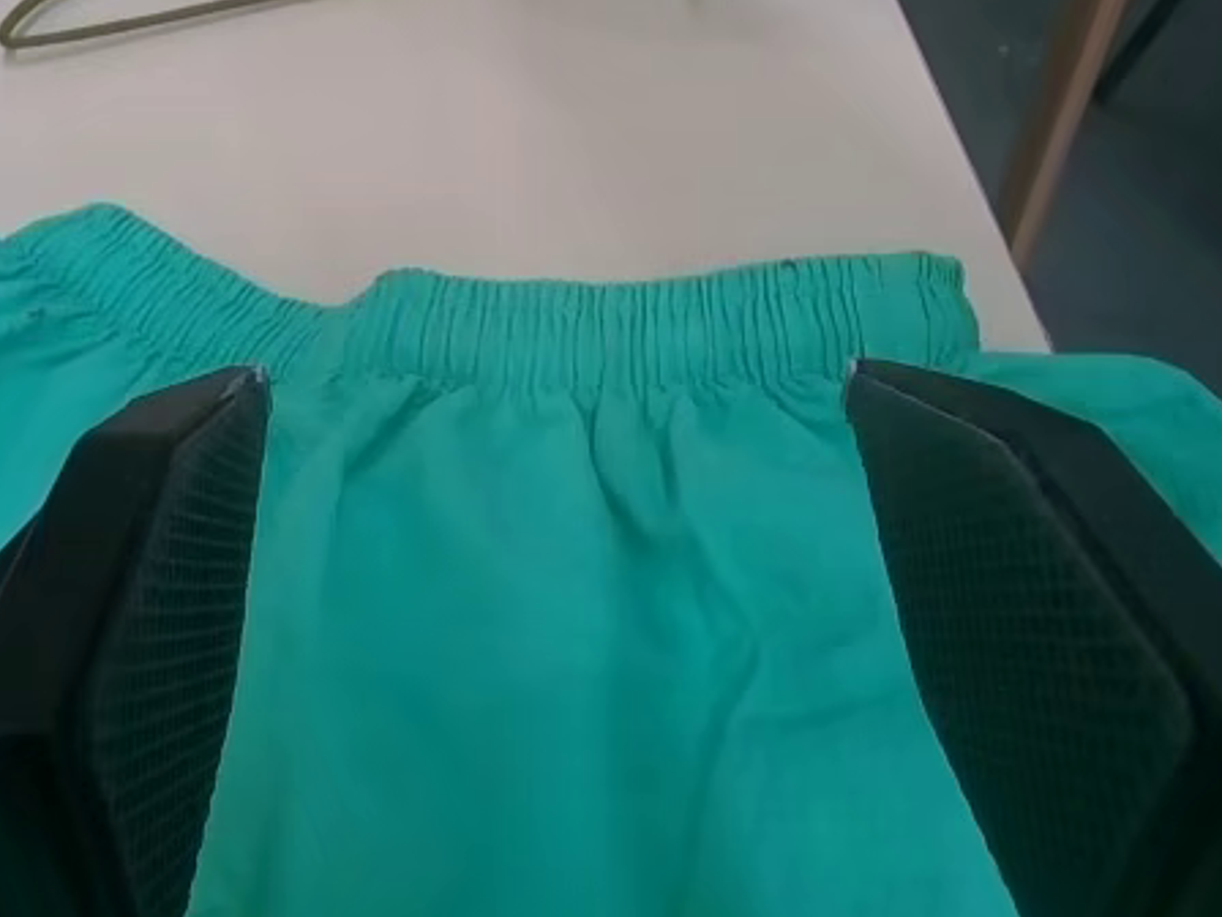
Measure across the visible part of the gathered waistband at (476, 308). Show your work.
Actual size ≈ 19.7 cm
Edge pixels: (66, 285), (976, 337)
Size in the image = √((976 − 66)² + (337 − 285)²) = 911 px
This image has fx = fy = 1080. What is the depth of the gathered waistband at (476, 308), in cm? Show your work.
Depth = focal length × actual size ÷ size in the image = 1080 × 19.7 ÷ 911 = 23.4 cm
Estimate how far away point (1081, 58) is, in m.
0.72
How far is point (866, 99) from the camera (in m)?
0.30
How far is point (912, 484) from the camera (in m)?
0.09
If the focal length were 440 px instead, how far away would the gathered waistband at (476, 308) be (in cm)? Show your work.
Depth = focal length × actual size ÷ size in the image = 440 × 19.7 ÷ 911 = 9.5 cm
